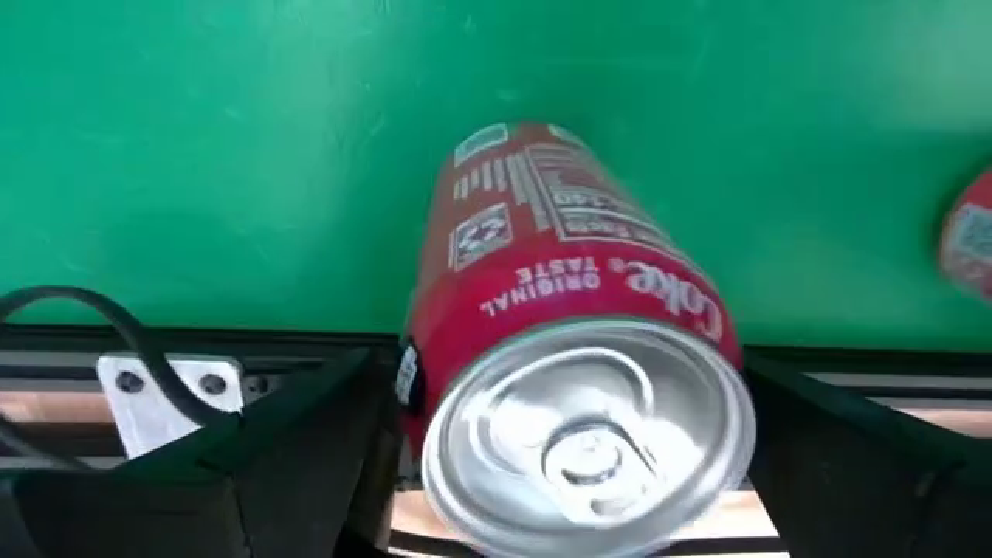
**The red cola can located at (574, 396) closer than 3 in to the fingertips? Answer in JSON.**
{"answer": true}

